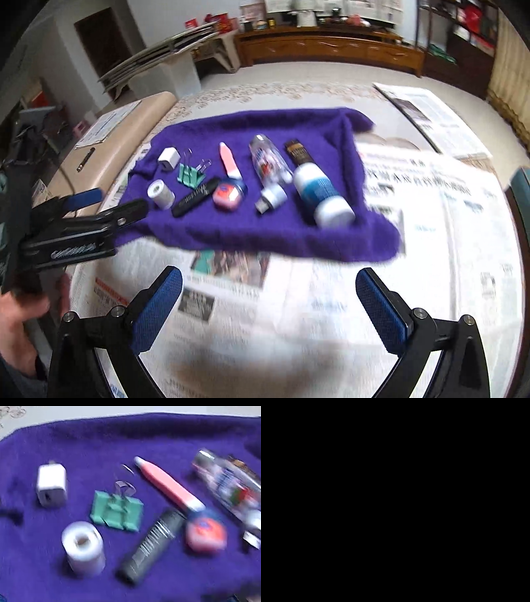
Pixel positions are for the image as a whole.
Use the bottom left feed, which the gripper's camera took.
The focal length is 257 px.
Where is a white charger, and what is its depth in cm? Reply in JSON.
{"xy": [51, 484], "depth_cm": 22.6}
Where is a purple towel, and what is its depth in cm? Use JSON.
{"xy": [161, 433], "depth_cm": 29.3}
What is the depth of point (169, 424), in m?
0.288
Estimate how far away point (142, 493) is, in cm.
25.4
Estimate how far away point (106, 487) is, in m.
0.258
